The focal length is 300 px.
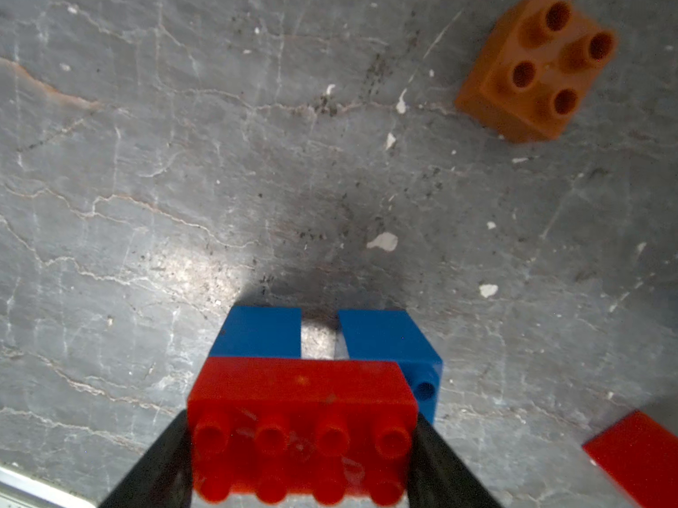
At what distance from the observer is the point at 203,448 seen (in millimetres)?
75

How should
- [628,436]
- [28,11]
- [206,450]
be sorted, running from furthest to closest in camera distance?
1. [628,436]
2. [28,11]
3. [206,450]

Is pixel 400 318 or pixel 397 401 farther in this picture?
pixel 400 318

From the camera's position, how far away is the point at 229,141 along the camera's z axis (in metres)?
0.116

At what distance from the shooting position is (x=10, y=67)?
100 mm

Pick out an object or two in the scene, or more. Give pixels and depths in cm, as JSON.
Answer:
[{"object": "grey floor", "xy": [123, 172], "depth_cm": 11.4}, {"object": "long red brick", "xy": [300, 389], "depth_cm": 8.3}, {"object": "brown square brick", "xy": [539, 65], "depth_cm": 10.2}]

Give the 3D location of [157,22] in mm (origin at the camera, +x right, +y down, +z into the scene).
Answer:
(-68, -80, 104)

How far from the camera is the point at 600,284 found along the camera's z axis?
0.148 metres

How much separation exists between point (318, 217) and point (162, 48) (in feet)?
0.276

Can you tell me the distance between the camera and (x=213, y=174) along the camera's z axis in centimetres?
11.8

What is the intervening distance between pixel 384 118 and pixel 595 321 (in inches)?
5.11

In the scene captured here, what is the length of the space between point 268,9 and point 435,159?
0.270 feet

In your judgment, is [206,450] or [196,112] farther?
[196,112]

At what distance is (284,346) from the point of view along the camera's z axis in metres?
0.106

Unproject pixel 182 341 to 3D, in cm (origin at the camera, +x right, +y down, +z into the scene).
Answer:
(-7.5, 3.9, 13.4)

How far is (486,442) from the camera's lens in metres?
0.164

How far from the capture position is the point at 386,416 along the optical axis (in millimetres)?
84

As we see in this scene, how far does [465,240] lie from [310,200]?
6.9 centimetres
